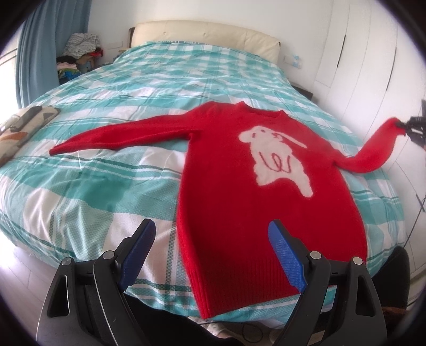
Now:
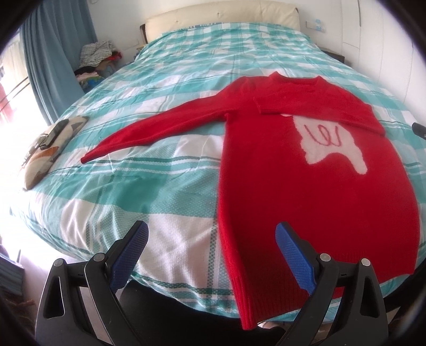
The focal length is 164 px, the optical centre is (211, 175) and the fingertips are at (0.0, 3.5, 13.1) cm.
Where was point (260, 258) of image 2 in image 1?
[212, 258]
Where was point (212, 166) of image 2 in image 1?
[173, 178]
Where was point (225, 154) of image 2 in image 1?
[186, 168]
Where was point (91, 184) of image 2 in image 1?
[58, 177]
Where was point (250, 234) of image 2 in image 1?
[204, 237]
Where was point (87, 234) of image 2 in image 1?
[51, 225]
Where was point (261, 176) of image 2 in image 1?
[215, 190]
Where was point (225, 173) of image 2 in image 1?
[185, 184]
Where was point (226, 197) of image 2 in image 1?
[185, 205]
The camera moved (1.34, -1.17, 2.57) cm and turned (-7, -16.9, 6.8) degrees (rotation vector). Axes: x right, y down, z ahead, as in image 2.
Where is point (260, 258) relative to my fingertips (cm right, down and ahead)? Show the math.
Same point in image 1: (212, 258)
Lens distortion: too large to triangulate
Estimated depth: about 12.5 cm
Right of the camera: about 4.3 cm
Down from the camera: about 7.2 cm
From the fingertips = (right, down, depth) - fingertips = (4.3, 7.2, 12.5) - (0.0, 3.5, 13.1) = (4.3, 3.7, -0.6) cm
Would closing now pinch that exact spot? no
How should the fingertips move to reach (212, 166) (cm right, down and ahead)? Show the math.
Same point in image 1: (173, 178)
Lens distortion: too large to triangulate
Estimated depth: about 20.9 cm
Right of the camera = (x - centre x) * depth / focal length = (212 - 211) * 20.9 / 164 = 0.1 cm
Down from the camera = (y - centre y) * depth / focal length = (166 - 175) * 20.9 / 164 = -1.1 cm
From the fingertips = (right, down, depth) - fingertips = (0.1, -1.1, 20.9) - (0.0, 3.5, 13.1) = (0.1, -4.6, 7.8) cm
Would closing now pinch that exact spot? no
